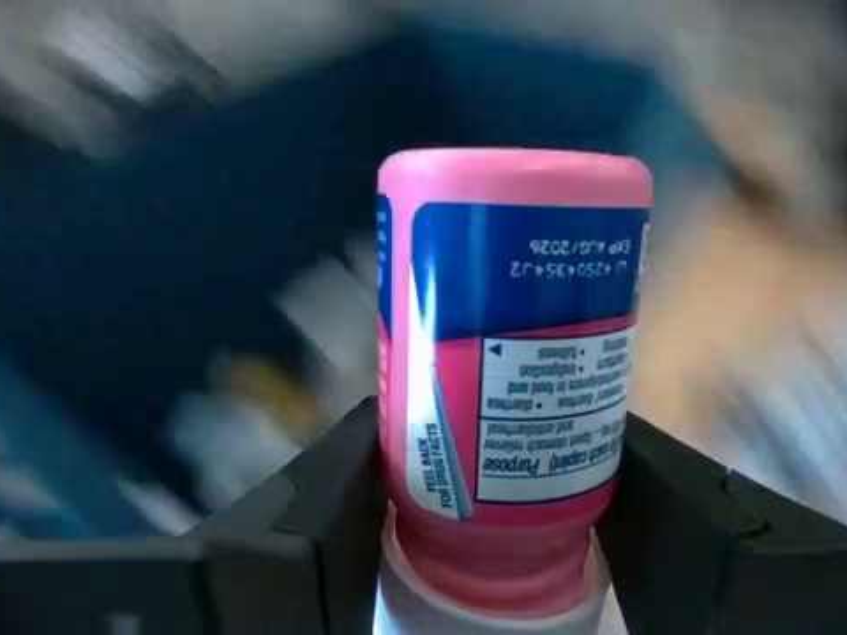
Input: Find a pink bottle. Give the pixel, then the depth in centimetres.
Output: 516,355, 6.8 centimetres
